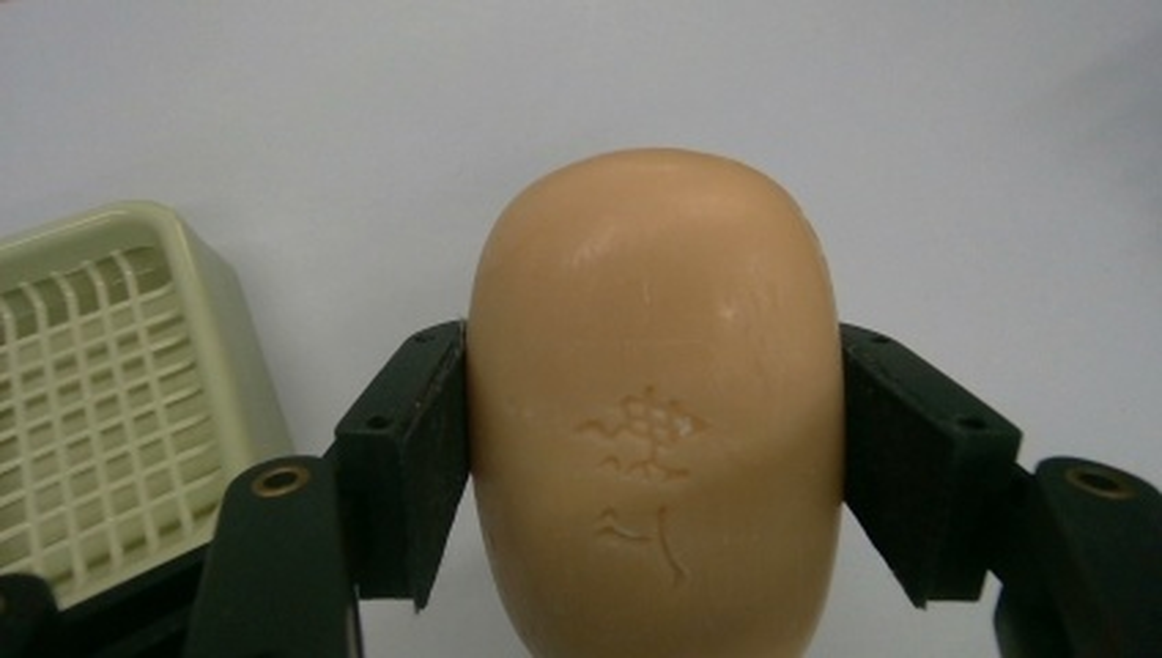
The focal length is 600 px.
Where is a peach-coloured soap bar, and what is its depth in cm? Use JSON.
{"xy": [656, 376], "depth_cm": 7.6}
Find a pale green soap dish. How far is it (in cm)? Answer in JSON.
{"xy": [143, 418], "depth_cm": 17.1}
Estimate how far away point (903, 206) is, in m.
0.24
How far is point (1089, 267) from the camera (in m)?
0.23
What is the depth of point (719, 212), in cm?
7.8
